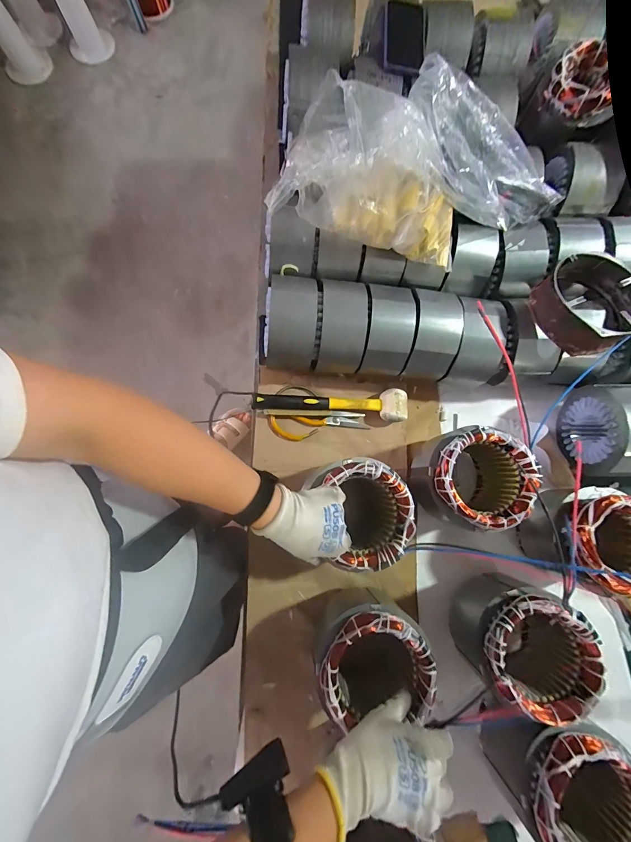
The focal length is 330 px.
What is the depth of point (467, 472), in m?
0.46
